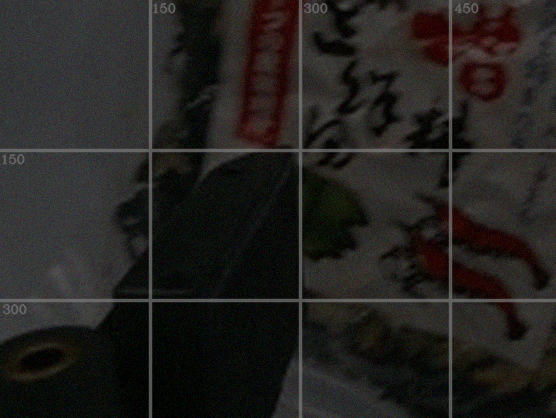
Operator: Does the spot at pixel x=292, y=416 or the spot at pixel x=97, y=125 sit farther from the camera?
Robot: The spot at pixel x=97, y=125
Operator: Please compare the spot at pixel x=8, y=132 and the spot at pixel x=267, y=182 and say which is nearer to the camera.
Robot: The spot at pixel x=267, y=182
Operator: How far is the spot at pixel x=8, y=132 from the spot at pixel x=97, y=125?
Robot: 3.4 centimeters
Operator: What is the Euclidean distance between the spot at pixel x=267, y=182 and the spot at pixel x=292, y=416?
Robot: 17.6 centimeters
